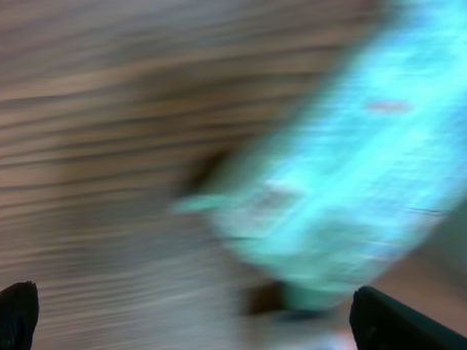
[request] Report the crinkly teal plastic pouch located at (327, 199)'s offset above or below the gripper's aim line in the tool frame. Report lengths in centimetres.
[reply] up: 0.2
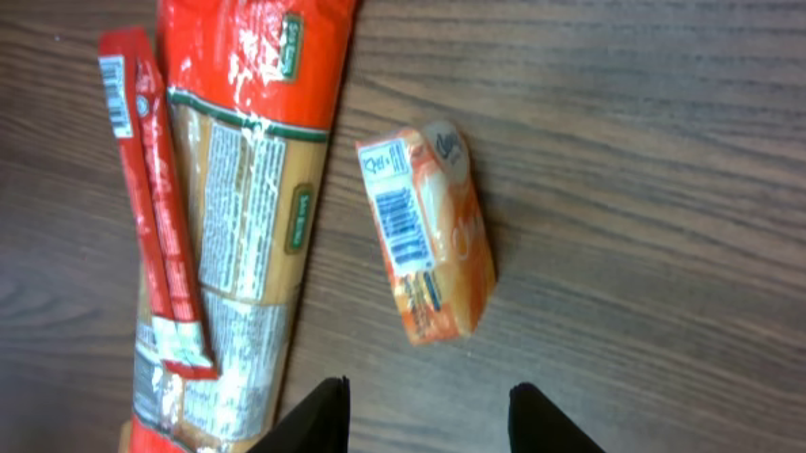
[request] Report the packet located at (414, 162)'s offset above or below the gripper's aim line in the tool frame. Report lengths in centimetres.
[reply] up: 3.6
